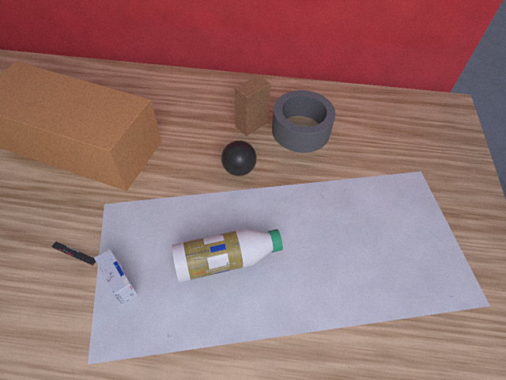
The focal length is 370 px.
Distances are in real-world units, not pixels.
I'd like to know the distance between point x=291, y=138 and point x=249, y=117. 8 cm
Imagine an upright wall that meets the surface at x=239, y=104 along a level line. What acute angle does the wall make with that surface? 0 deg
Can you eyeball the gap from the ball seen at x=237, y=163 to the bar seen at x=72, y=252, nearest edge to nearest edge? 23 cm
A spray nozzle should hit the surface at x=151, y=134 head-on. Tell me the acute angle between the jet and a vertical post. 90 deg
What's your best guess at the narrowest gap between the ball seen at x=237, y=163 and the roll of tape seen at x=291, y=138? 6 cm
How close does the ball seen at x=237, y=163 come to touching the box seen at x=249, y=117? 5 cm
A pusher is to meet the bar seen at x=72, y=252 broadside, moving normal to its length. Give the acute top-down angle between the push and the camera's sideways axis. 69 deg
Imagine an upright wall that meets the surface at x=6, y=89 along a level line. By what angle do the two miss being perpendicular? 0 deg
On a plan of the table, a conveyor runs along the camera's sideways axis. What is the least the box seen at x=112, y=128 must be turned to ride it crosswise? 71 deg
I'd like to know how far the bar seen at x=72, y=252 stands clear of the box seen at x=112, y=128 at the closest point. 11 cm
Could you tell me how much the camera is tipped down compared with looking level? 54 deg
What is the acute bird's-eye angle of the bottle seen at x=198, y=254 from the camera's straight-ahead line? 73 deg
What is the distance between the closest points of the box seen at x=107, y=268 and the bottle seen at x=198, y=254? 6 cm
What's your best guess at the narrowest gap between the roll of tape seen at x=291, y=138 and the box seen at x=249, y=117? 1 cm
